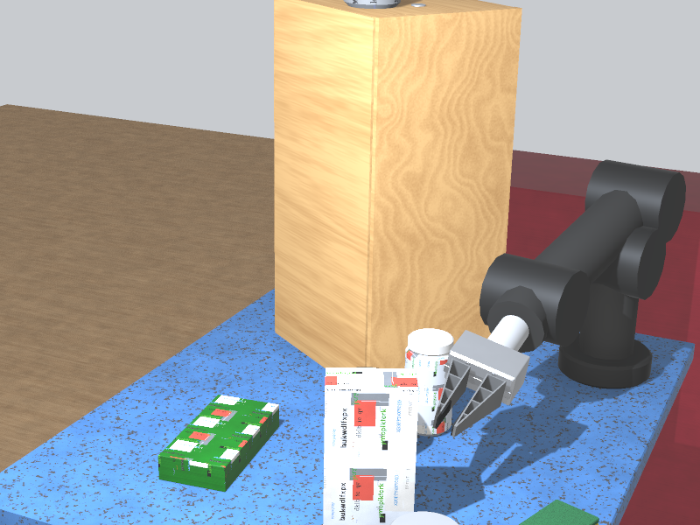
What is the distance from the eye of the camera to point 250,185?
568.3 cm

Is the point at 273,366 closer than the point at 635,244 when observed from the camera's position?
No

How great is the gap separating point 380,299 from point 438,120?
0.839 feet

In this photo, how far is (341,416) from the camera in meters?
1.283

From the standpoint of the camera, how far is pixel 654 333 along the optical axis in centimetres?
265.6

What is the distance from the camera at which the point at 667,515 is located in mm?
2778

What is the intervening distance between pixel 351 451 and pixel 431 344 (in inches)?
9.92

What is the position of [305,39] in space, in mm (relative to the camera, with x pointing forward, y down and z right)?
(1629, -309, -61)

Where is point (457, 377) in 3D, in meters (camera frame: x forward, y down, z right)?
(1.406, 0.138, 0.128)

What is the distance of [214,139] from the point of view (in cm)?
653.5

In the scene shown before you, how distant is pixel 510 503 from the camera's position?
1390 mm

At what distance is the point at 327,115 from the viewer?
63.46 inches

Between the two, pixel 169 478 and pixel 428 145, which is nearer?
pixel 169 478

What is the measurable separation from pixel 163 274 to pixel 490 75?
10.017 feet

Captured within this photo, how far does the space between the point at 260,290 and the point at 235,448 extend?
9.585ft

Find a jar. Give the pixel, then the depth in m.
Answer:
[430, 374], 1.508 m

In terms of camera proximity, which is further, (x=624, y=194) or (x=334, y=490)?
(x=624, y=194)

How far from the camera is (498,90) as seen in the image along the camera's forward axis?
1.608 metres
